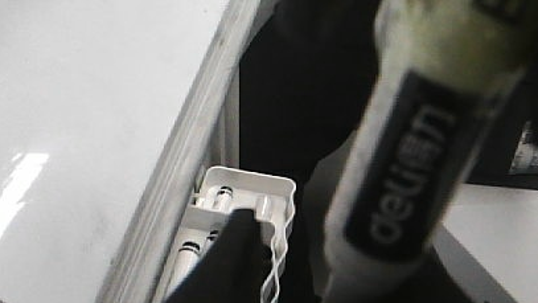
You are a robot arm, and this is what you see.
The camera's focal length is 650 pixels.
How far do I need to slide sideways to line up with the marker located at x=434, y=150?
right by 1.3 cm
